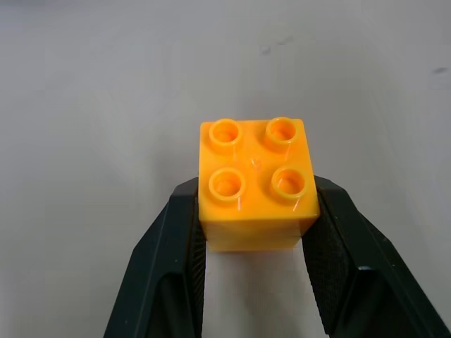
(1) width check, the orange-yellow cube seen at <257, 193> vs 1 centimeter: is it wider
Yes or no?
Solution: yes
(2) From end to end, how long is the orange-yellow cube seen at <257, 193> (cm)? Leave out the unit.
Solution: 4.5
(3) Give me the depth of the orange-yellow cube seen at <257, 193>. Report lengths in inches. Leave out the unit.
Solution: 3.0
